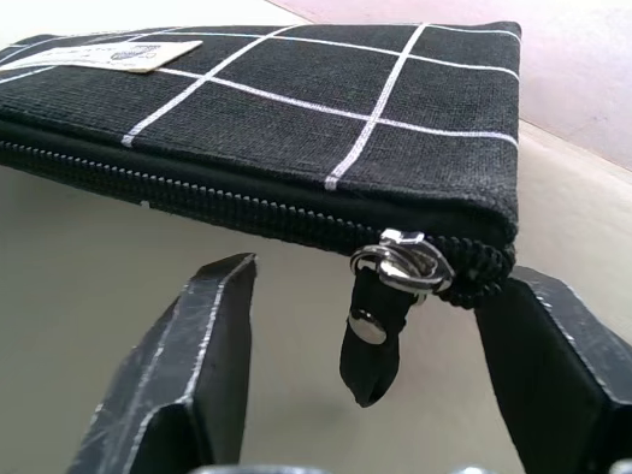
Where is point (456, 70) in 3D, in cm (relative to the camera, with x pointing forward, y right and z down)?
(13.6, 4.1, -4.9)

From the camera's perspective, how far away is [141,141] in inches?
3.93

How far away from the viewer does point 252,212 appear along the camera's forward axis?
0.298 feet

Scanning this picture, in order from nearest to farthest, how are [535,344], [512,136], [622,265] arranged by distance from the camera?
[535,344] → [512,136] → [622,265]

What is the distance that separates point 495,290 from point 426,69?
8.2cm

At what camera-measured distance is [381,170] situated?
89 mm

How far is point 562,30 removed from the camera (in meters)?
0.213

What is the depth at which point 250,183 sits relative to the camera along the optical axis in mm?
91

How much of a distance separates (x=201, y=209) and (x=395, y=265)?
41 mm

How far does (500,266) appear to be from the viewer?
7.6 centimetres

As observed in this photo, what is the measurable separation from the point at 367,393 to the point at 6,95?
117 mm

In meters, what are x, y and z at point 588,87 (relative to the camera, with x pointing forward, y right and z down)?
(0.197, 0.116, -0.064)

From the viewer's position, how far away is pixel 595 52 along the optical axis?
0.205 meters

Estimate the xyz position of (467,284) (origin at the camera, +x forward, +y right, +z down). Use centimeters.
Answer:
(8.0, 2.6, 0.8)

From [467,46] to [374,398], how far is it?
0.115 meters

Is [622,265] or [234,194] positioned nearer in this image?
[234,194]

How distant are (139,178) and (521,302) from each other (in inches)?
3.10

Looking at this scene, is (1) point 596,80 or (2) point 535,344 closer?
(2) point 535,344

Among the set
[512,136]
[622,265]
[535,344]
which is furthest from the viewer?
[622,265]

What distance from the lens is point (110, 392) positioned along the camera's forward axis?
0.206 ft

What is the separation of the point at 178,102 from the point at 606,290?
0.142m

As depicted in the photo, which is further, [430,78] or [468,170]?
[430,78]

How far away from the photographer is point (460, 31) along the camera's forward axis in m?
0.165
